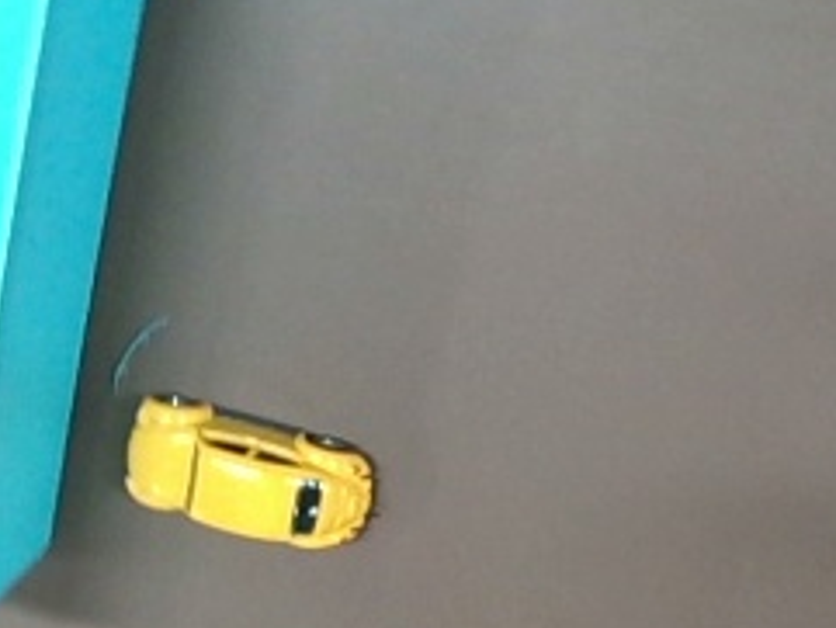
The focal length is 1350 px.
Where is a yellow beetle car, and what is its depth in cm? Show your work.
Pixel: (251, 477)
Endpoints: (129, 443), (373, 509)
Size in the image = √((373 - 129)² + (509 - 443)²) = 253 px
Actual size ≈ 10.7 cm
Depth = focal length · actual size / size in the image = 1350 · 10.7 / 253 = 57.1 cm
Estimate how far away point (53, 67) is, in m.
0.464
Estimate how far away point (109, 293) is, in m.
0.579
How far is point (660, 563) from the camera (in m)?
0.595
